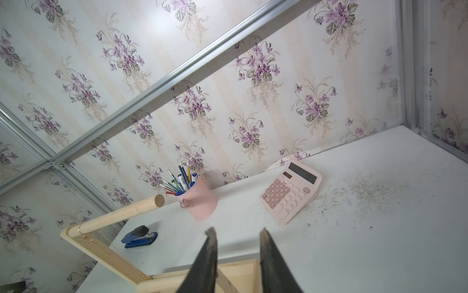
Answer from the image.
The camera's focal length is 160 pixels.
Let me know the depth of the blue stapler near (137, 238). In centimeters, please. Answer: 57.5 cm
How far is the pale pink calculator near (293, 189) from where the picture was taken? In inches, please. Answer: 16.5 in
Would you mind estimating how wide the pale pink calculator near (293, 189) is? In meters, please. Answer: 0.146 m
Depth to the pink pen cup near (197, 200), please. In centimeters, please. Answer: 50.4 cm
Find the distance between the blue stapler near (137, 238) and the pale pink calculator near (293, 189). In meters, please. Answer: 0.553 m
